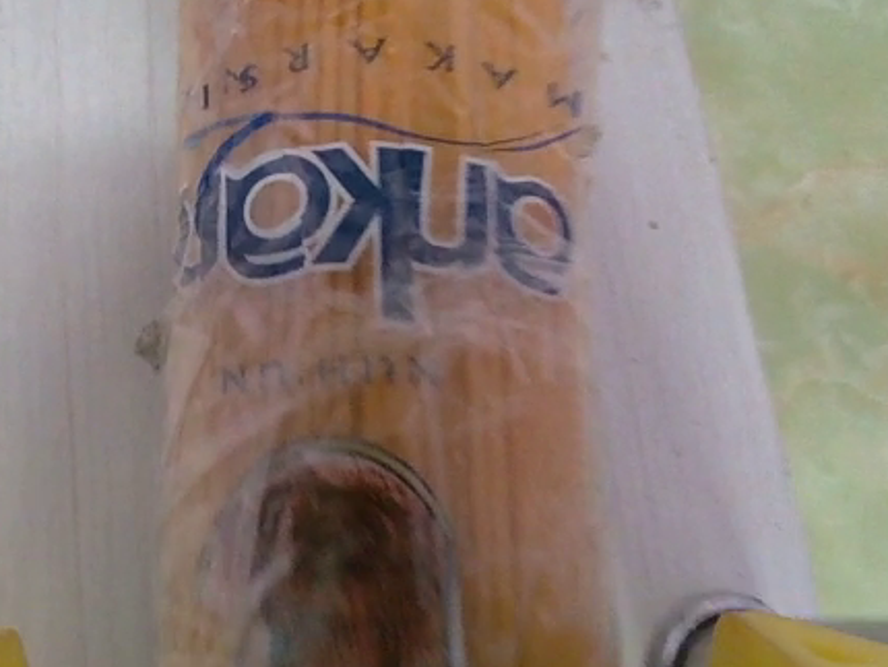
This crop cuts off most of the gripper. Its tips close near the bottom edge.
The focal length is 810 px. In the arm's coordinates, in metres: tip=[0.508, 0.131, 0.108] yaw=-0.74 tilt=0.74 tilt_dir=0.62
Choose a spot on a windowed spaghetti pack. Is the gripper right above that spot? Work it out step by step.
Windowed spaghetti pack: pixel (387, 649)
Where the gripper would land: (370, 661)
Gap right in the image ~ 0.001 m
Gap up in the image ~ 0.001 m
Image right, in the arm's axes = (cos(yaw), sin(yaw)) = (cos(-0.74), sin(-0.74)) = (0.738, -0.674)
Image up, in the arm's axes = (-sin(yaw), cos(yaw)) = (0.674, 0.738)
Move = gap right * image right + gap up * image up = 0.001 * (0.738, -0.674) + 0.001 * (0.674, 0.738) = (0.001, 0.000) m
Goal = tip + move = (0.508, 0.131) + (0.001, 0.000) = (0.509, 0.131) m
Length of the move = sqrt(0.001**2 + 0.000**2) = 0.001 m
Lined up (within 0.02 m)? 0.001 < 0.02, so yes
